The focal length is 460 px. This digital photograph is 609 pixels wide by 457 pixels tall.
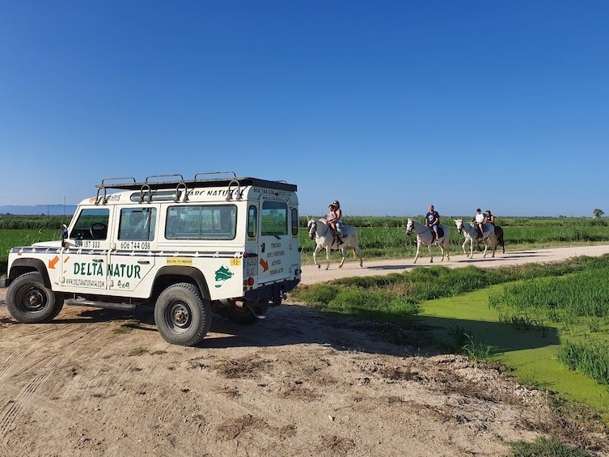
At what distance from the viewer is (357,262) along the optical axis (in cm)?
2034

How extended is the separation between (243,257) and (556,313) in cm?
736

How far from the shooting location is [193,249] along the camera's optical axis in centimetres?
742

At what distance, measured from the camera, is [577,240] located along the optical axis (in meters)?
37.9

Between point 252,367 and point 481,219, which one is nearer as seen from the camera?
point 252,367

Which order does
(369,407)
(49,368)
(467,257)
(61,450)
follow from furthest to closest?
1. (467,257)
2. (49,368)
3. (369,407)
4. (61,450)

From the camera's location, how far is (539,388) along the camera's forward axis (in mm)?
6052

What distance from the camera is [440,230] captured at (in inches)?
847

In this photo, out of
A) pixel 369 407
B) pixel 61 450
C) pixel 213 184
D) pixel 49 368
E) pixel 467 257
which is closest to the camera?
pixel 61 450

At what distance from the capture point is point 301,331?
8.74 meters

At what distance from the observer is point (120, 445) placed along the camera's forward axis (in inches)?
173

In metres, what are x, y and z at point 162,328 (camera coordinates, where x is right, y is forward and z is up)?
(-2.30, 7.52, -1.62)

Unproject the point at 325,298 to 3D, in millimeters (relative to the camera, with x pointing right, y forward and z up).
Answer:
(543, 11949, -1813)

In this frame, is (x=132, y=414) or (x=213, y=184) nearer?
(x=132, y=414)

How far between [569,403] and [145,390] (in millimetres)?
5149

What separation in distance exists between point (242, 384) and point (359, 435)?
190 cm

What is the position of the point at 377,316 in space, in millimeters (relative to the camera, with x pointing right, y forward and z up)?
(1595, 10153, -1931)

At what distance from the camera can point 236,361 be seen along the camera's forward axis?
683 cm

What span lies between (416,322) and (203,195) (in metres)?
5.32

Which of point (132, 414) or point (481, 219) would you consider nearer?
point (132, 414)

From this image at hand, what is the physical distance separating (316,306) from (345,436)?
6.66 m

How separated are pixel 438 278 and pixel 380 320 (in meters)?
5.55

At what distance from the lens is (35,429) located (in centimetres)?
472
